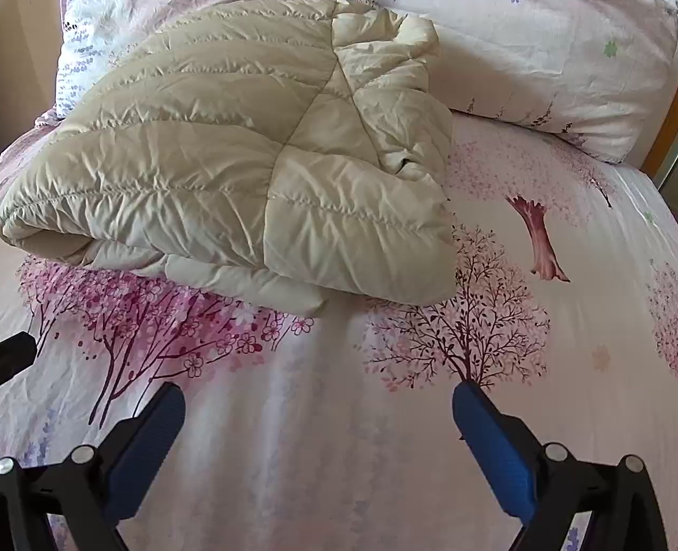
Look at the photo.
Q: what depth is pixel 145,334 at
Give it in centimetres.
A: 17.7 cm
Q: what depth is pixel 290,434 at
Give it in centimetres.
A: 14.6 cm
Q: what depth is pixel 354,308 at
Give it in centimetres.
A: 19.0 cm
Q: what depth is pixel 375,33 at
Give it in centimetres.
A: 21.8 cm
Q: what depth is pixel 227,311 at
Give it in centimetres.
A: 19.1 cm
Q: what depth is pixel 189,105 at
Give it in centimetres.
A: 15.6 cm
